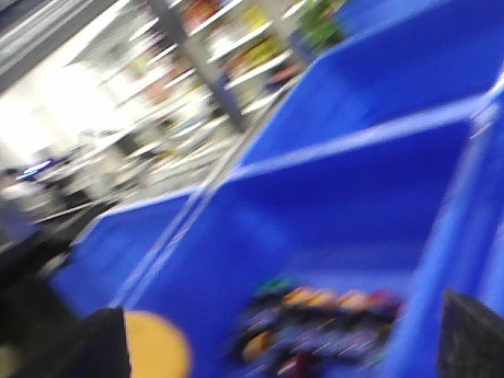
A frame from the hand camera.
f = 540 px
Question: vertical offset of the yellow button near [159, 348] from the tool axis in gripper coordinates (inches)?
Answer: 1.9 inches down

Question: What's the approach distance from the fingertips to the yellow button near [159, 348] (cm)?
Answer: around 6.3 centimeters

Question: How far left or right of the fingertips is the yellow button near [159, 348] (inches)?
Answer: 1.7 inches to the left

